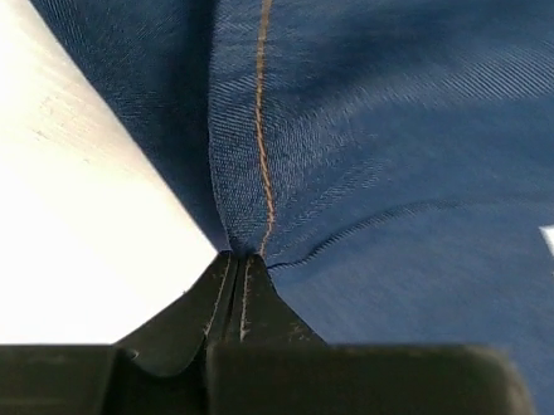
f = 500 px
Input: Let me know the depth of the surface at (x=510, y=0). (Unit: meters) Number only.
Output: 0.166
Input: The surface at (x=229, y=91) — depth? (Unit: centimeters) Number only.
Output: 17.0
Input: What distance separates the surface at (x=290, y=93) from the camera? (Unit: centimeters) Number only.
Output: 17.3
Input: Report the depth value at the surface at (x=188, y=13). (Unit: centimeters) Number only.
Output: 15.3
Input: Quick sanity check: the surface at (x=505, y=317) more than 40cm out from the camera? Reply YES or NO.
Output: NO.
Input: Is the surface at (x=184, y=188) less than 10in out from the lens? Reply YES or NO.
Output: YES.
